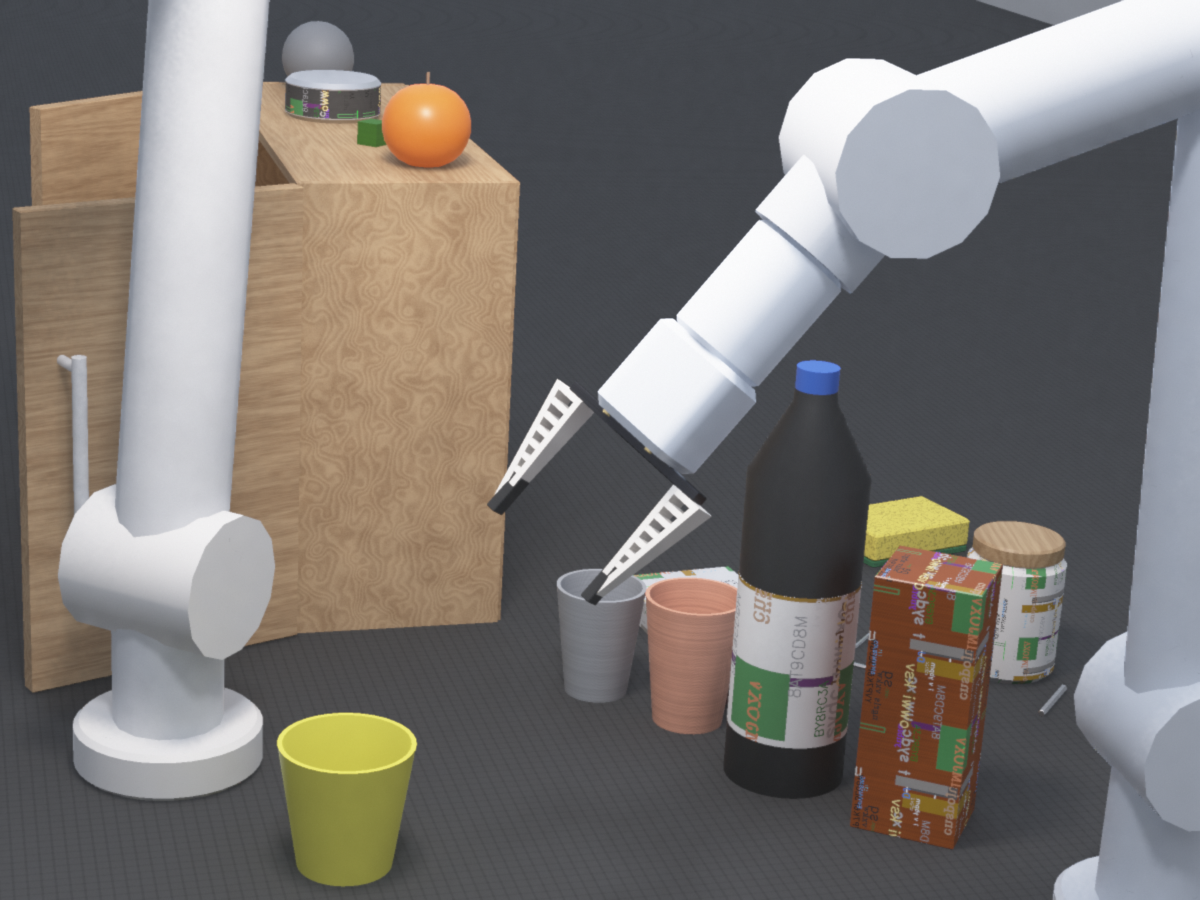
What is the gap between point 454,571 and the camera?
1.89 m

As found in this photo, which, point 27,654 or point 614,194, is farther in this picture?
point 614,194

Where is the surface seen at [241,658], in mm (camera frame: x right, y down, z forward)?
(-287, 167, 1811)

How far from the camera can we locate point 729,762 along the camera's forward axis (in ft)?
5.42

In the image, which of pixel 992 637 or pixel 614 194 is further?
pixel 614 194

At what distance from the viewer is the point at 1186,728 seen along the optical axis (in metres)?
1.35

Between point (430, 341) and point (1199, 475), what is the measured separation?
2.299ft

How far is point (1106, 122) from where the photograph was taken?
4.070 feet

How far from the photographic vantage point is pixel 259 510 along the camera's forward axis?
1799 millimetres

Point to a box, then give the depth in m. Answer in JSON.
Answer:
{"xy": [925, 695], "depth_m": 1.544}

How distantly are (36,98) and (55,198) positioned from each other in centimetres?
222.5

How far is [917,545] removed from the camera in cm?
210.2

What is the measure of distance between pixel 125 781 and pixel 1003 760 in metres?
0.65

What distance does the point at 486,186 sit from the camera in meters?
1.79

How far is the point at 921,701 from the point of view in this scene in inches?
60.87

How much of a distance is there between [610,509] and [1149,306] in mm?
1197

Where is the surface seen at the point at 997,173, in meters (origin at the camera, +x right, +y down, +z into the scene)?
(0.214, -0.149, 1.222)

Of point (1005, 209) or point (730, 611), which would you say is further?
point (1005, 209)
